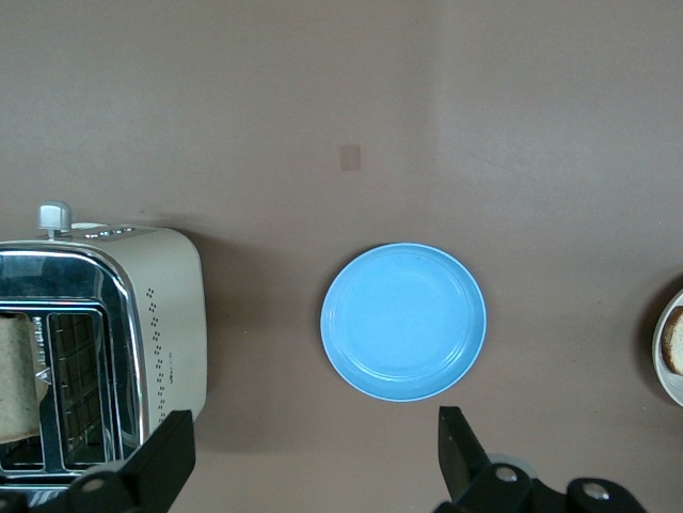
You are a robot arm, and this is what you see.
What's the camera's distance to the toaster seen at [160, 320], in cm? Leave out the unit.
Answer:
37.3
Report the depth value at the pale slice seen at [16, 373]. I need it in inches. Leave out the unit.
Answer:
13.2
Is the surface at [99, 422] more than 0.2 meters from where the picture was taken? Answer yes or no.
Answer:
Yes
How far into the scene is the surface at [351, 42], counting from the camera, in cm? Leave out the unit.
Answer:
46.1
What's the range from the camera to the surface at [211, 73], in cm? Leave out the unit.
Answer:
46.6
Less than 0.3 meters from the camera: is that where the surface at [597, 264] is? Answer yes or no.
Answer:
No
